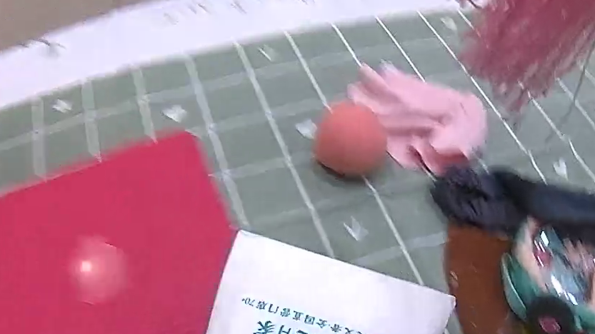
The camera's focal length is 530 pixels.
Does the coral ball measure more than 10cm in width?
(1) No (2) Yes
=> 1
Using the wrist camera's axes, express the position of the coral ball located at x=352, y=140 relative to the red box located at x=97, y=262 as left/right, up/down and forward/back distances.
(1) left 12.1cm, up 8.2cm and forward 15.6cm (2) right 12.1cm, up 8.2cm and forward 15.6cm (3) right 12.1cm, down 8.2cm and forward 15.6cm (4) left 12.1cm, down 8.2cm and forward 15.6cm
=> 2
